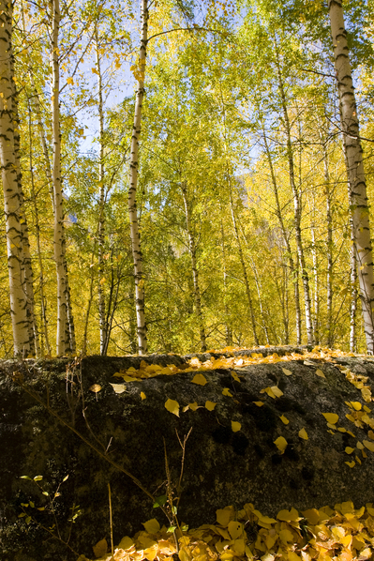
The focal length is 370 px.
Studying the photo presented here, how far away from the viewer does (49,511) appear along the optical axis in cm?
168

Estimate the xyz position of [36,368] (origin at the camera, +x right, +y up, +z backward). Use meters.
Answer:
(-0.83, -0.48, -1.98)

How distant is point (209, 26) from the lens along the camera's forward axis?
6.96 metres

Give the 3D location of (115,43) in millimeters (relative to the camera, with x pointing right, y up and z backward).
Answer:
(-1363, 4412, -7111)

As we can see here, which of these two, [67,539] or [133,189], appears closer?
[67,539]

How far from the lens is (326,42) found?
8899 millimetres

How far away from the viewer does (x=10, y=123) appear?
3.56 metres

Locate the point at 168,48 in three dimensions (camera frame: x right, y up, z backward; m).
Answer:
(-0.56, 6.34, -10.51)

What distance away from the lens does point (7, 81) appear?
362 cm

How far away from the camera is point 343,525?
2063mm

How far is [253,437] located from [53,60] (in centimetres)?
508

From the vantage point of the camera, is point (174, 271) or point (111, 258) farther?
point (174, 271)

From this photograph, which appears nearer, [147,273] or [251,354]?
[251,354]

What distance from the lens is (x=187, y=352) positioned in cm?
1060

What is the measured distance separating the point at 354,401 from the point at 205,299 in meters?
7.86

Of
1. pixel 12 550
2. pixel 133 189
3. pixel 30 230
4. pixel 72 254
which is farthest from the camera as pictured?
pixel 72 254

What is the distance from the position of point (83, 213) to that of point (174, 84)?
14.0 ft

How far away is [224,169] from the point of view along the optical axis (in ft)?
36.3

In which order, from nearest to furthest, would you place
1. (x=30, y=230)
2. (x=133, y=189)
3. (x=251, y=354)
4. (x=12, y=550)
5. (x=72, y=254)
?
(x=12, y=550)
(x=251, y=354)
(x=133, y=189)
(x=30, y=230)
(x=72, y=254)

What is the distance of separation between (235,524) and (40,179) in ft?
29.5

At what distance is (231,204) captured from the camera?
1209 centimetres

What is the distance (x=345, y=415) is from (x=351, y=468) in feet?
1.19

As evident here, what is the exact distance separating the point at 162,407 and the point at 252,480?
0.65 metres
